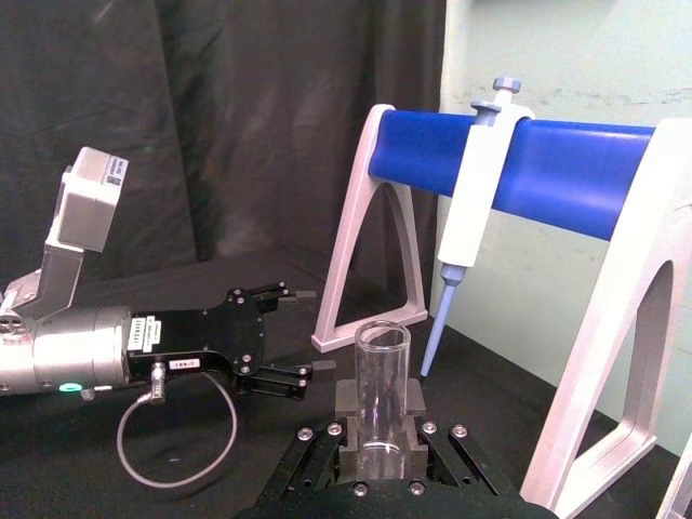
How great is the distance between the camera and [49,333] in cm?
27.6

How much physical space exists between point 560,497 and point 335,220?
0.62 meters

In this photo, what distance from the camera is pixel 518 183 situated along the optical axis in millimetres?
309

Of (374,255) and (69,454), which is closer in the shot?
(69,454)

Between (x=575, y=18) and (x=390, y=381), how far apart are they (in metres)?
0.70

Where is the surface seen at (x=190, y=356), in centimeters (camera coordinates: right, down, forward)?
(-11.2, 7.0, 30.8)

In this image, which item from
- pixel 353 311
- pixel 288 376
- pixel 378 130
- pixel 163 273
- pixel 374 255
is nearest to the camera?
pixel 288 376

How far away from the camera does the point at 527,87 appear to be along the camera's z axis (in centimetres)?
70.6

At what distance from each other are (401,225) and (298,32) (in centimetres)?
39.7

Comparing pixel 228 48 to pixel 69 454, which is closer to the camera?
pixel 69 454

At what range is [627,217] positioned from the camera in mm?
242

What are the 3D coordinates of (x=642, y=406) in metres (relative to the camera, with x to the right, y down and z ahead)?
(0.246, 0.121, 0.349)

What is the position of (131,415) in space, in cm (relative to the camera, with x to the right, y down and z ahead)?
(-20.3, 14.8, 40.1)

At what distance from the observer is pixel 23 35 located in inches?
20.53

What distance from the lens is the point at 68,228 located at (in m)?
0.22

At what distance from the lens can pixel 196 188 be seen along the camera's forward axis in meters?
0.71

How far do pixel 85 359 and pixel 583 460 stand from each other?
1.280 feet

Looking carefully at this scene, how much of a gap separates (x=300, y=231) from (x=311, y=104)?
23.6 cm

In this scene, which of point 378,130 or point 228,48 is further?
point 228,48

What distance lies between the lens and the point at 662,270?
272 mm

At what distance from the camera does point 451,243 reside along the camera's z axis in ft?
1.05

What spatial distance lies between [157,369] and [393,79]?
66.7cm

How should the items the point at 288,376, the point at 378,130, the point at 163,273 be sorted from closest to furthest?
the point at 288,376
the point at 378,130
the point at 163,273
